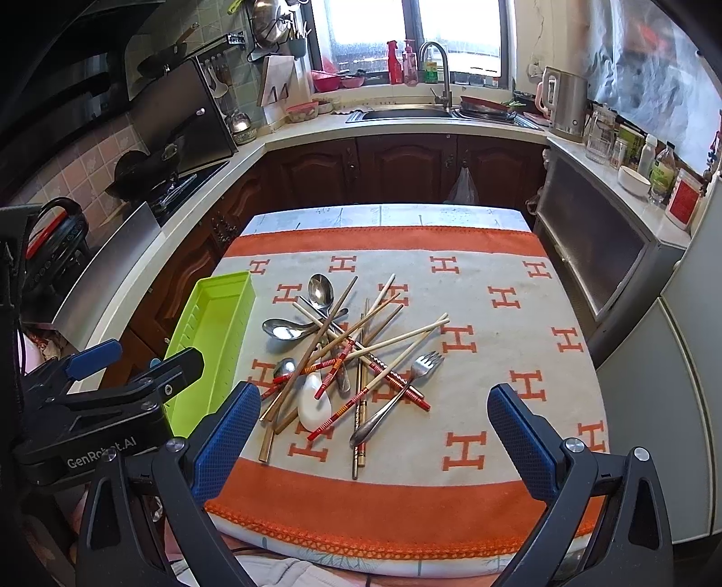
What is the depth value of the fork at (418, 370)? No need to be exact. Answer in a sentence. Relative to the camera, the fork at (418, 370) sits at a depth of 317 millimetres.
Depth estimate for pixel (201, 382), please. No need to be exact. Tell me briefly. The camera sees pixel (201, 382) at a depth of 349 millimetres.
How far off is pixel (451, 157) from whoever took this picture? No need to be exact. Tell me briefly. The scene depth at pixel (451, 157) is 884 millimetres.
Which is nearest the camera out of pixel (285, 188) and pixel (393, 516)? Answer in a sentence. Between pixel (285, 188) and pixel (393, 516), the lens is nearest to pixel (393, 516).
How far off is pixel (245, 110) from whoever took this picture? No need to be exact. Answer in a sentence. Seen from the camera, pixel (245, 110) lies at a depth of 874 millimetres.
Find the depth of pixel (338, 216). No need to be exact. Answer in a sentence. Seen from the camera, pixel (338, 216) lies at a depth of 597 millimetres.
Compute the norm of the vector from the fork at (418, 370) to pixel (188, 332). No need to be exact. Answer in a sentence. In the real scene, the fork at (418, 370) and pixel (188, 332) are separated by 370 millimetres, point to point.
